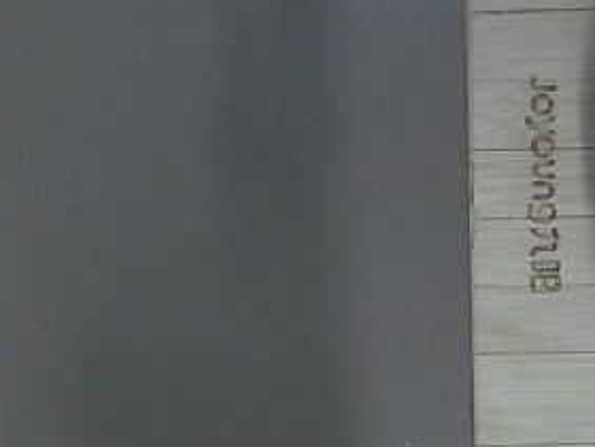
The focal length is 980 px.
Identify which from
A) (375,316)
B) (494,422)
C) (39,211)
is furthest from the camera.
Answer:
(39,211)

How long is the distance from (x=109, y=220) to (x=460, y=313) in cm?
12.5

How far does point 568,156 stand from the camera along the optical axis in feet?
1.033

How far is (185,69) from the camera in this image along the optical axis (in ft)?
1.151

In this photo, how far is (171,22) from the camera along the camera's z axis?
0.352 m

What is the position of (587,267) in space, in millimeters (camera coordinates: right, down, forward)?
(94, 14, 311)

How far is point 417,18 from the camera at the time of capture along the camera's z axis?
337mm

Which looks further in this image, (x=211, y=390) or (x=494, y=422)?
(x=211, y=390)

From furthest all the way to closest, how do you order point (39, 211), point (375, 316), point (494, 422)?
point (39, 211) → point (375, 316) → point (494, 422)

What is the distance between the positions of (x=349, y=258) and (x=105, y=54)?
4.29 inches

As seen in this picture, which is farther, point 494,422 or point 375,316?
point 375,316

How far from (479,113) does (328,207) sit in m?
0.060

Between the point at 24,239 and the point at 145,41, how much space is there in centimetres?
8.0

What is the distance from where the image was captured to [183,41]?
351 millimetres

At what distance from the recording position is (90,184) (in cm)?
35.5

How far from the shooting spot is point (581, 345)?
0.309m

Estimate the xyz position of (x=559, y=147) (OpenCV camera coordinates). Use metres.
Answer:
(0.085, -0.025, 0.316)

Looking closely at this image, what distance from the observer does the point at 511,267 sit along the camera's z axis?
31.6 cm

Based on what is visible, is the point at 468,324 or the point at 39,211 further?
the point at 39,211

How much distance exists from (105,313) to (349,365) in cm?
8.7

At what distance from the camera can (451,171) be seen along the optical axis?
0.332 meters

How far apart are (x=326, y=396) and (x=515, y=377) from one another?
2.60 inches

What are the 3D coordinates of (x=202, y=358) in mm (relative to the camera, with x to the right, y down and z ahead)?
(-33, 47, 345)
